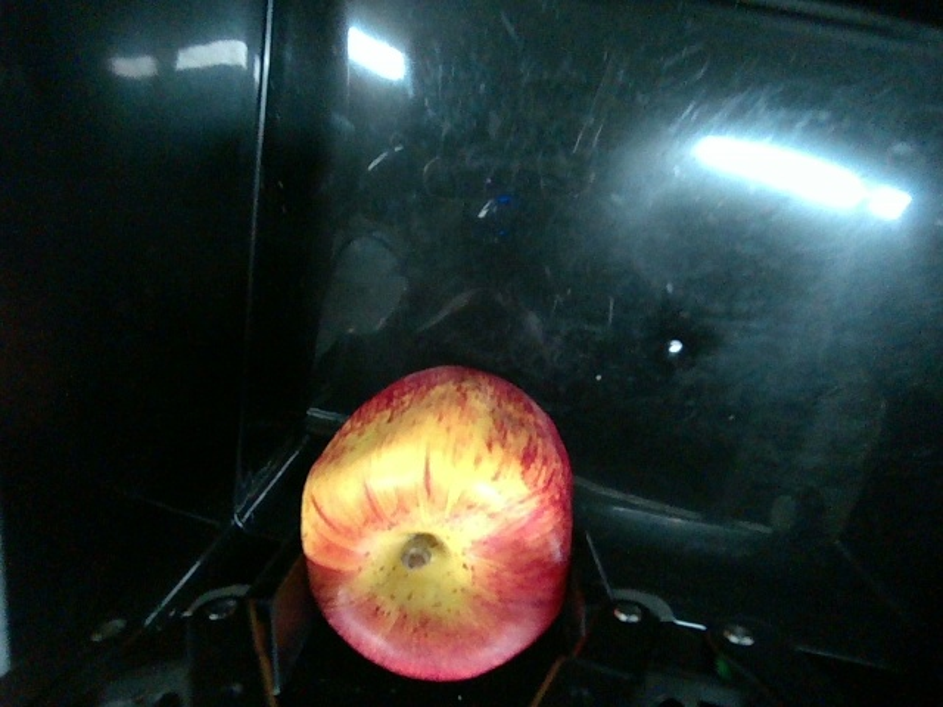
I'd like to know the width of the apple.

0.062 m

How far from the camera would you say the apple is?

0.122 m

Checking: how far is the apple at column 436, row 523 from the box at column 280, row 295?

0.116 m

